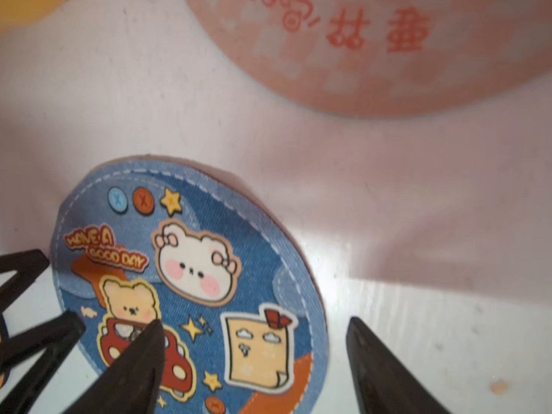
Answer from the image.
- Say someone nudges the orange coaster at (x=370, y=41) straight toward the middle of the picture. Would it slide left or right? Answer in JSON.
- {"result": "left"}
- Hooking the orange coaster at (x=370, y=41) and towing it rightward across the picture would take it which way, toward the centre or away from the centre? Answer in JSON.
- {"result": "away from the centre"}
